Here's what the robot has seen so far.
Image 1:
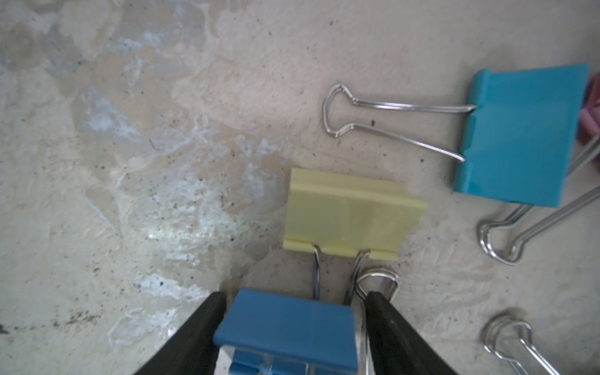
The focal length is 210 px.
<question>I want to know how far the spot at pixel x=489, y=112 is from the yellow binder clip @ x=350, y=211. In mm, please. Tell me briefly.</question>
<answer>Looks like 74 millimeters.</answer>
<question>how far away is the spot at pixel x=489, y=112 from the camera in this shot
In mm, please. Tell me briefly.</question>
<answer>Somewhere near 90 millimeters.</answer>
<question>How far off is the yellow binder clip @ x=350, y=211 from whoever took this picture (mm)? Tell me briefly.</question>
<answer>Depth: 81 millimeters.</answer>
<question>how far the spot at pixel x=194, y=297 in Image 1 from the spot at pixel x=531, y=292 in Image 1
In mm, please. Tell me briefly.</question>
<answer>Somewhere around 167 millimeters.</answer>
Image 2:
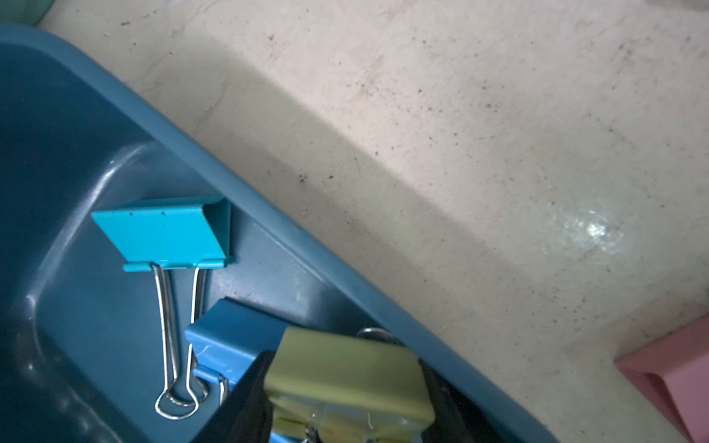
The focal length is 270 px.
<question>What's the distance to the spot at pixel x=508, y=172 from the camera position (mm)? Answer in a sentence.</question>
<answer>It's 128 millimeters away.</answer>
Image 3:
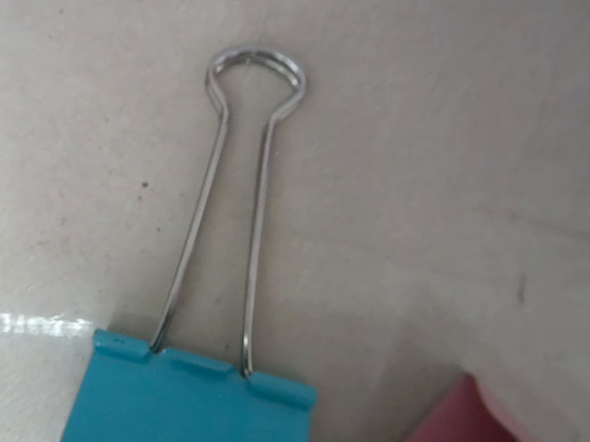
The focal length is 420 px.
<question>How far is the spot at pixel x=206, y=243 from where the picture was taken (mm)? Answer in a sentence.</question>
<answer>The spot at pixel x=206, y=243 sits about 95 millimeters away.</answer>
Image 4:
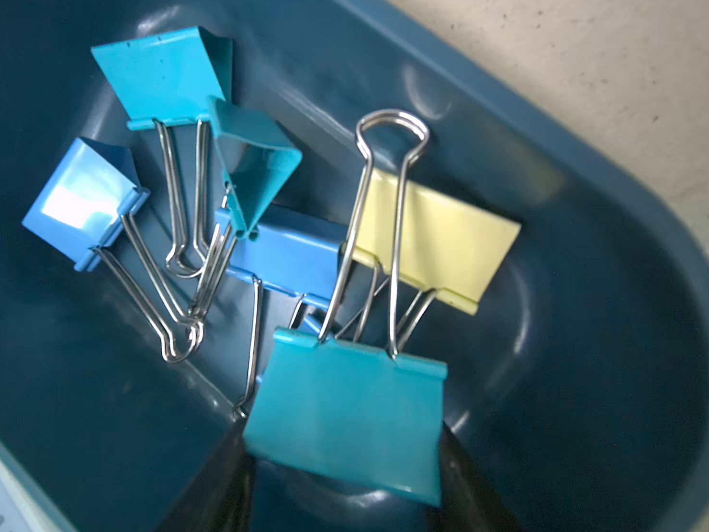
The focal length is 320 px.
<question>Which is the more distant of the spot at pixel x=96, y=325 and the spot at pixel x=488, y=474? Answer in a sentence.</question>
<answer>The farther one is the spot at pixel x=96, y=325.</answer>
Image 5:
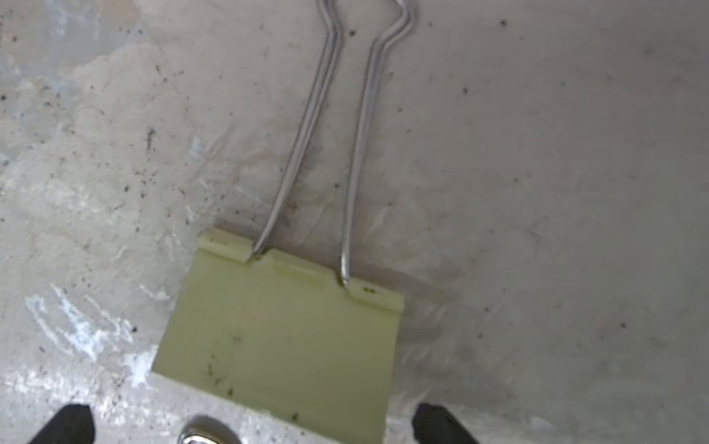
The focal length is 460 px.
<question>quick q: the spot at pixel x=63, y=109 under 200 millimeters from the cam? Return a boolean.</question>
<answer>true</answer>
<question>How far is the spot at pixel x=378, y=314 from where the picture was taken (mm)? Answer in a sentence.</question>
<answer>The depth is 116 millimeters.</answer>
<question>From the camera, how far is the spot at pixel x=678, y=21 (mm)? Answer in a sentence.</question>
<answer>It's about 120 millimeters away.</answer>
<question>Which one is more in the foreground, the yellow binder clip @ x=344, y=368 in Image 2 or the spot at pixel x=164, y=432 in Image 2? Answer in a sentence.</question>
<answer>I'd say the yellow binder clip @ x=344, y=368 in Image 2.</answer>
